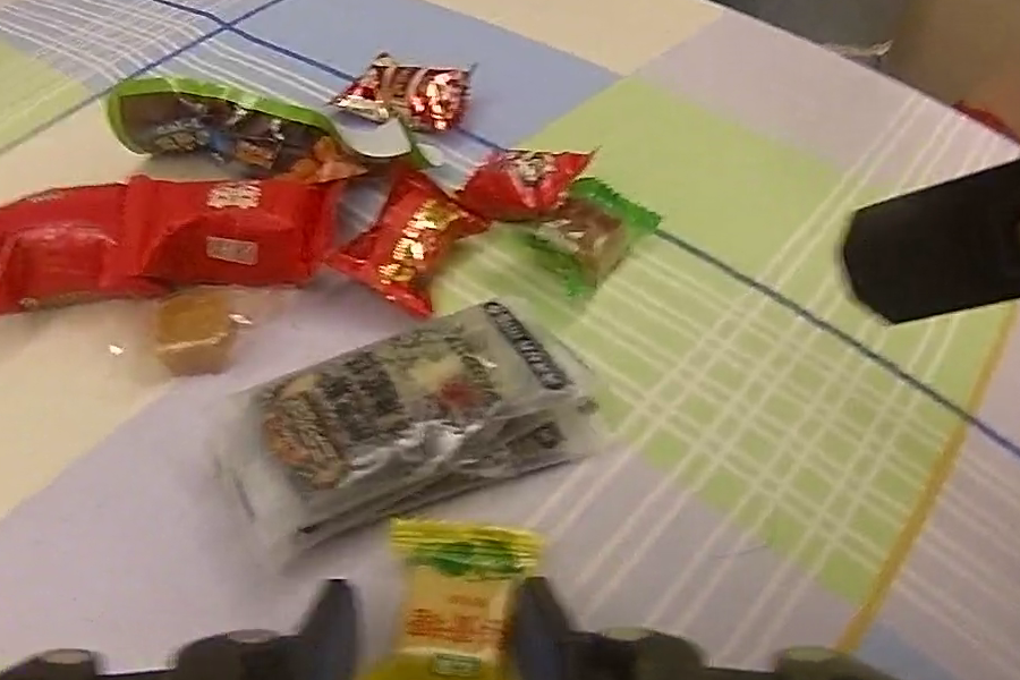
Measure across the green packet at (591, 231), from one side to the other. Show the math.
True size ≈ 2.4 cm
Edge pixels: (562, 202), (621, 262)
Size in pixels = sqrt((621 - 562)^2 + (262 - 202)^2) = 84 px
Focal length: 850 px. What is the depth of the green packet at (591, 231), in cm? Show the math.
Depth = focal length * true size / size in pixels = 850 * 2.4 / 84 = 24.3 cm
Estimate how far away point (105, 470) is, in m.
0.202
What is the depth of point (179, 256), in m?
0.229
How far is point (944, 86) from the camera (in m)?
1.268
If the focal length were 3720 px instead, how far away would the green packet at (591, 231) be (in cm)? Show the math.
Depth = focal length * true size / size in pixels = 3720 * 2.4 / 84 = 106.3 cm
